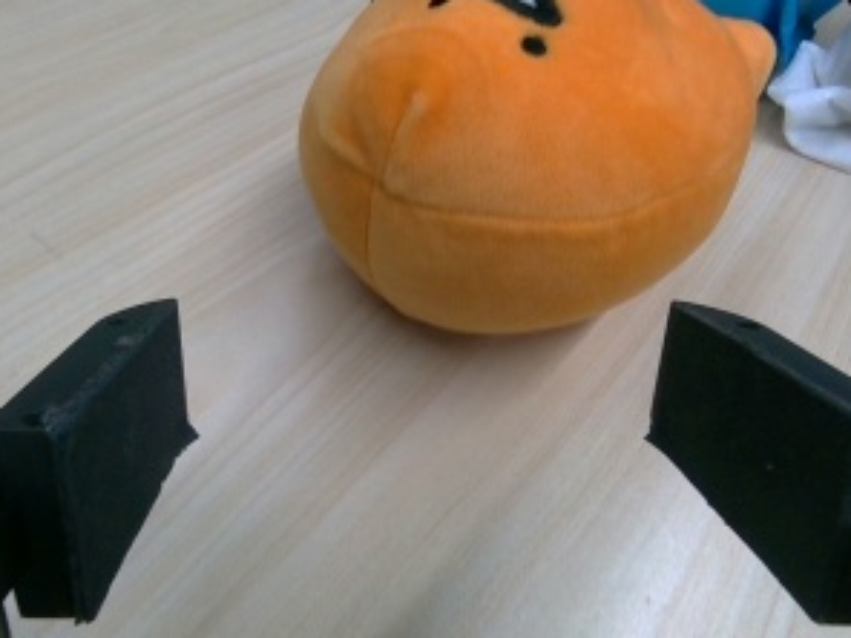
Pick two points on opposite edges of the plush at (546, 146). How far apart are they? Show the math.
True span: about 10.7 cm
Edge pixels: (355, 21), (696, 245)
Span in pixels = sqrt((696 - 355)^2 + (245 - 21)^2) = 408 px
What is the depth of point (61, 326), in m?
0.203
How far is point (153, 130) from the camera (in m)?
0.271
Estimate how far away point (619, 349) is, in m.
0.213
